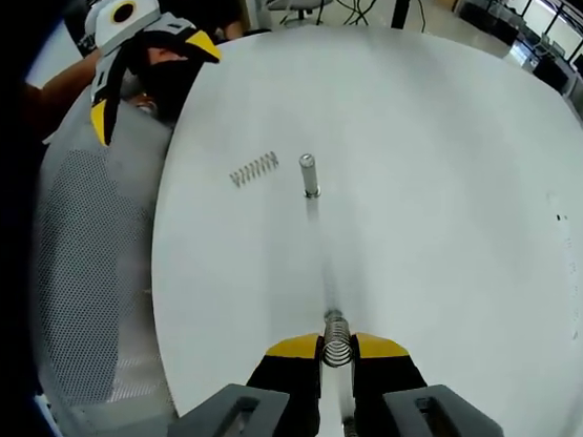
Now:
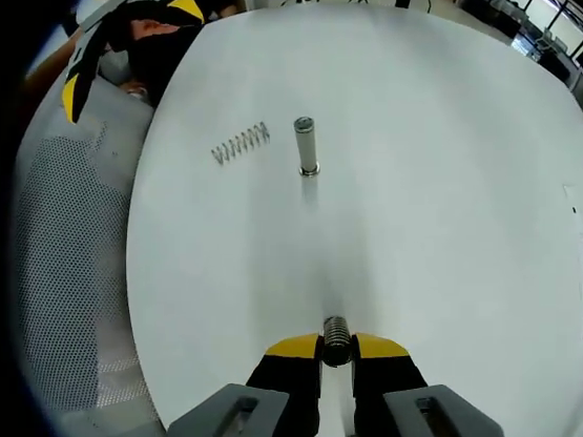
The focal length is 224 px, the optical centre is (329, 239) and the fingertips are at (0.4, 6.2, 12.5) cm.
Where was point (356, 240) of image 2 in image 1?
[355, 251]
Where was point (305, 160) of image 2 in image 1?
[308, 184]
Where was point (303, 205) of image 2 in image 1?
[307, 222]
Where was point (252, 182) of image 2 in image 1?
[265, 203]
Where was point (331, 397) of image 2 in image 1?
[330, 391]
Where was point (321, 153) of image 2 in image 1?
[323, 178]
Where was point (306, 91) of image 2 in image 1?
[308, 120]
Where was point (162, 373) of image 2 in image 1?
[181, 367]
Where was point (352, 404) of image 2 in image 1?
[351, 403]
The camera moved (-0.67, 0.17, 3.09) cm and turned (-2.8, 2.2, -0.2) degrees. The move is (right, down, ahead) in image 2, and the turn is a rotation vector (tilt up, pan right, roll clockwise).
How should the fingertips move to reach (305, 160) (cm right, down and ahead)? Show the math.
In image 1: (308, 184)
Lens distortion: too large to triangulate
Depth by eye ≈ 15.1 cm
Right of the camera ≈ -1.7 cm
Down from the camera ≈ -5.7 cm
From the fingertips = (right, down, depth) - fingertips = (-1.7, -5.7, 15.1) - (0.4, 6.2, 12.5) = (-2.1, -11.9, 2.6) cm
Between the fingers? no
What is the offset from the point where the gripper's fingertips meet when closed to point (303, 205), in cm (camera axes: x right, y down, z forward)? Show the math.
In image 1: (307, 222)
Lens distortion: small
With the camera's turn undone = (307, 222) rotated by (2.8, -2.2, 0.2) degrees = (298, 211)
Shift in y = 211 - 205 = 6 px, too small to triangulate
Depth by eye ≈ 16.3 cm
Right of the camera = (x - centre x) · depth / focal length = (303 - 329) · 16.3 / 224 = -1.9 cm
Down from the camera = (y - centre y) · depth / focal length = (205 - 239) · 16.3 / 224 = -2.5 cm
From the fingertips = (right, down, depth) - fingertips = (-1.9, -2.5, 16.3) - (0.4, 6.2, 12.5) = (-2.3, -8.7, 3.8) cm
Between the fingers? no
